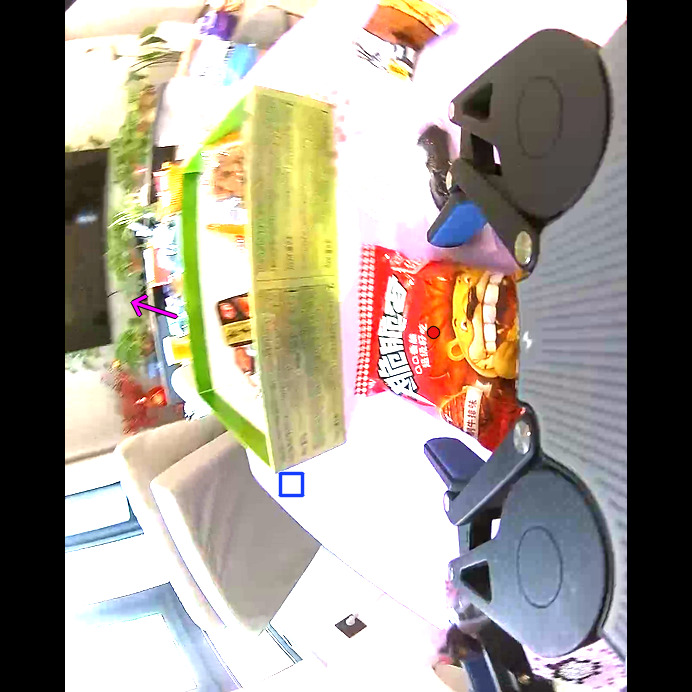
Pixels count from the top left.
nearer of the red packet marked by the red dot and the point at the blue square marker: the red packet marked by the red dot
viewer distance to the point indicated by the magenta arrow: 204.1 cm
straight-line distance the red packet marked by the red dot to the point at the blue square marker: 30.2 cm
